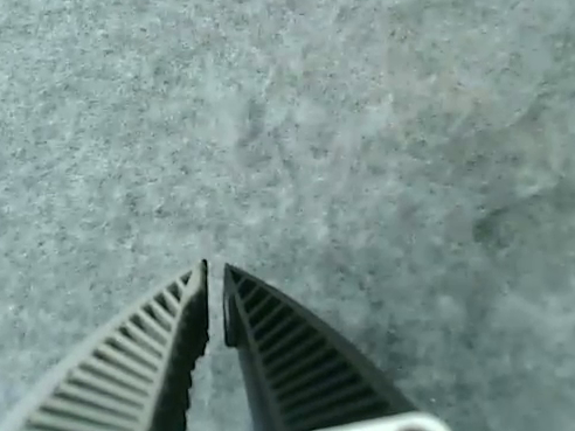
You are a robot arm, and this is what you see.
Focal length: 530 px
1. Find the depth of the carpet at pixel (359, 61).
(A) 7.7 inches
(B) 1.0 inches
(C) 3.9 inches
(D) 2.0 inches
(A)
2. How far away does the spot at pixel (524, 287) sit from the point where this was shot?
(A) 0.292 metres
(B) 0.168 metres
(B)
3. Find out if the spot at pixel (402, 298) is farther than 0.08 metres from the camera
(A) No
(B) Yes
(B)
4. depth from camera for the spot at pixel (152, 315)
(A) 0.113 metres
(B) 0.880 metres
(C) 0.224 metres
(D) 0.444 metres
(A)
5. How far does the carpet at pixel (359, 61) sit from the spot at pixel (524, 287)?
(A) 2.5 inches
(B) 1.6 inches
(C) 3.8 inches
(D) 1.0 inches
(C)
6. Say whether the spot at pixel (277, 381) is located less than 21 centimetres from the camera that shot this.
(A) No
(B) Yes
(B)
